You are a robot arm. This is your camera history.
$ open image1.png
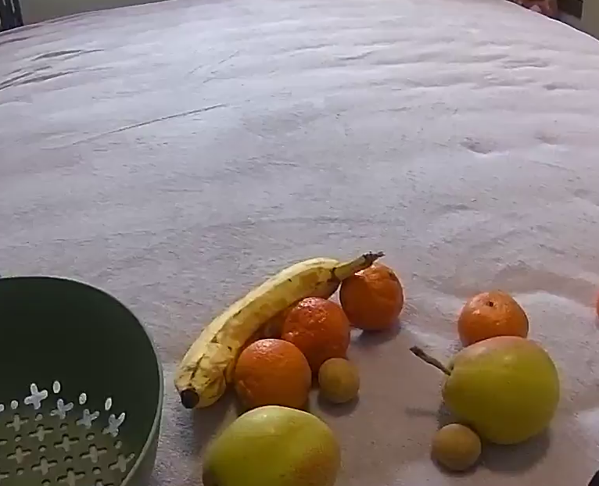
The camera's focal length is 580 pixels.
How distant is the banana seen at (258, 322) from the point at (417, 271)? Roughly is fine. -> around 14 centimetres
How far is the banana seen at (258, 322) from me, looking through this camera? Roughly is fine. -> around 38 centimetres
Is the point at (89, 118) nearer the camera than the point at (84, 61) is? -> yes
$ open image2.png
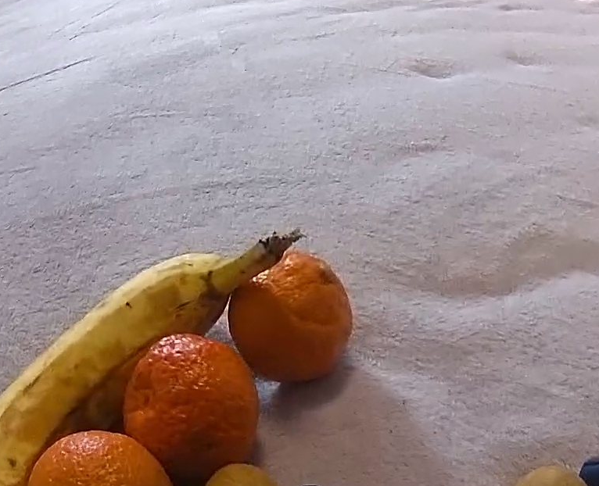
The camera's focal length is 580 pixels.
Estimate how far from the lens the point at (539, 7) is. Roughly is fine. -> around 71 centimetres
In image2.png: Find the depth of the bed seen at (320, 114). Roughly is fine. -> around 39 centimetres
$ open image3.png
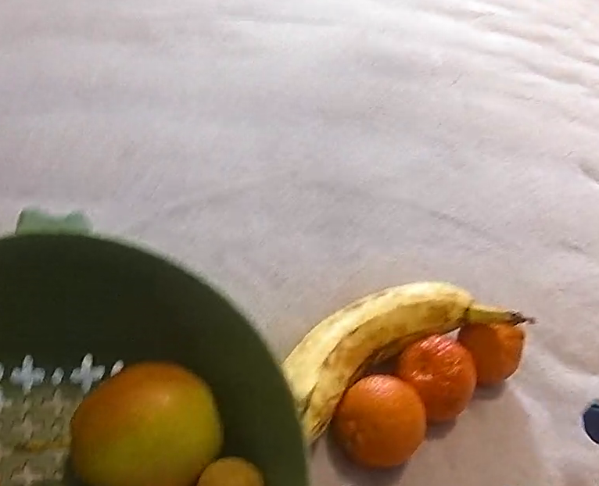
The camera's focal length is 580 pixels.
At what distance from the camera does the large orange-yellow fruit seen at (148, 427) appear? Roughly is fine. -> around 22 centimetres
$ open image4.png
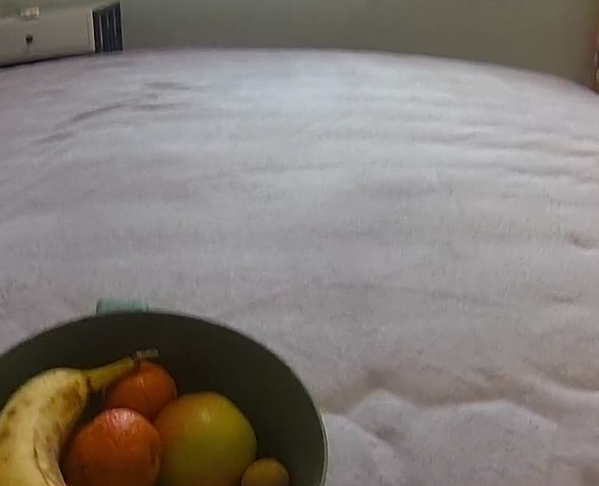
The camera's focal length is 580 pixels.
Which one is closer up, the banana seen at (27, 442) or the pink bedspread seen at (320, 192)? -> the banana
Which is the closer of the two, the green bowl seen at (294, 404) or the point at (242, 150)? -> the green bowl seen at (294, 404)
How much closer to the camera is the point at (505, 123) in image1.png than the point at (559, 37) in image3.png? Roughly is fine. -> 16 centimetres
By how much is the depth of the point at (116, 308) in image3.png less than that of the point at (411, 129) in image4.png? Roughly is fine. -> 71 centimetres
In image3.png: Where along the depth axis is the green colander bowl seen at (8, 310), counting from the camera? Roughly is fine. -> around 25 centimetres
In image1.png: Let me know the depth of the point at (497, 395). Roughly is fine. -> around 30 centimetres
